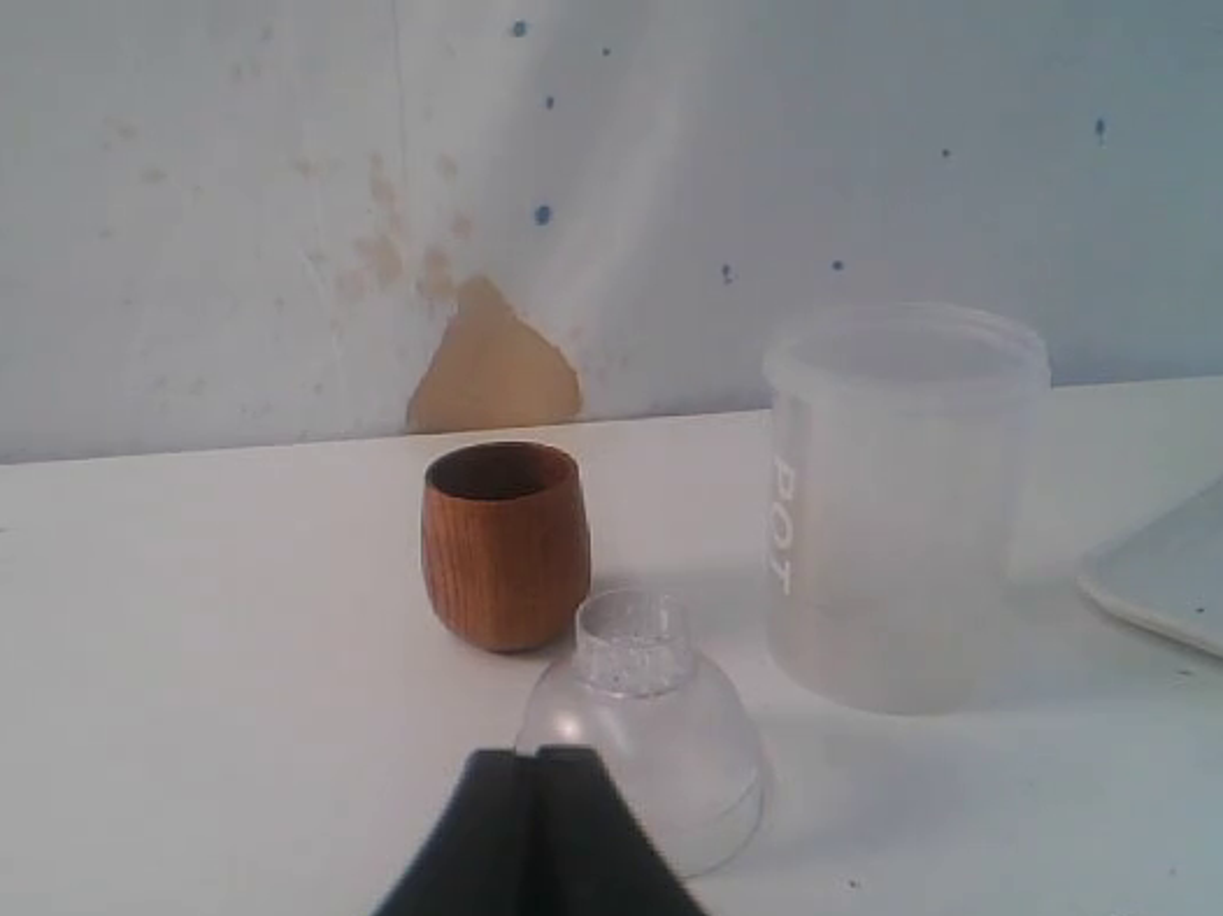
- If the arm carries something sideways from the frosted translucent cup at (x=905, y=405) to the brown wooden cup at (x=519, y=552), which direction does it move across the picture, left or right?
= left
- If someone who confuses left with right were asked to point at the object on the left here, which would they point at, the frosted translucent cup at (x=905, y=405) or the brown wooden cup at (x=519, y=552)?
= the frosted translucent cup
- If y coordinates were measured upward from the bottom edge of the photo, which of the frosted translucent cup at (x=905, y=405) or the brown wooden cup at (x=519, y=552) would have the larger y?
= the frosted translucent cup
